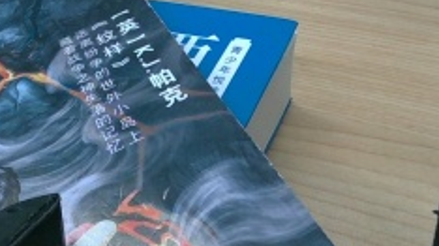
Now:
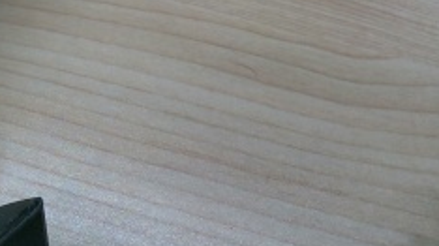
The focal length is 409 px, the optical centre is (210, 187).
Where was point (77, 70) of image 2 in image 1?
[368, 198]
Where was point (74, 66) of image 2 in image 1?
[364, 195]
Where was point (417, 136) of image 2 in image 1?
out of view
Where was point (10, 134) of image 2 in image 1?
out of view
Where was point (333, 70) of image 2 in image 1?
out of view
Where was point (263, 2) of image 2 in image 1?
out of view
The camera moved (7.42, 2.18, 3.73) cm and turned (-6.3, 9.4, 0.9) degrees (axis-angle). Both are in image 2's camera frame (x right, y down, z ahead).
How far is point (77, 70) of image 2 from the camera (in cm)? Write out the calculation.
Match in image 1: (368, 198)
Lens distortion: small
Without the rotation = (368, 198) rotated by (6.3, -9.4, -0.9) degrees = (295, 152)
Disparity in x = 295 - 77 = 218 px
Pixels from centre = 295 - 210 = 85 px
Depth = (focal length * move right - pixels from centre * move ahead) / disparity = (409 * 7.42 - 85 * 3.73) / 218 = (3034.78 - 317.05) / 218 = 2717.73 / 218 = 12.5 cm
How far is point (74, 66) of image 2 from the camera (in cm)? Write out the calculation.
Match in image 1: (364, 195)
Lens distortion: small
Without the rotation = (364, 195) rotated by (6.3, -9.4, -0.9) degrees = (291, 149)
Disparity in x = 291 - 74 = 217 px
Pixels from centre = 291 - 210 = 81 px
Depth = (focal length * move right - pixels from centre * move ahead) / disparity = (409 * 7.42 - 81 * 3.73) / 217 = (3034.78 - 302.13) / 217 = 2732.65 / 217 = 12.6 cm
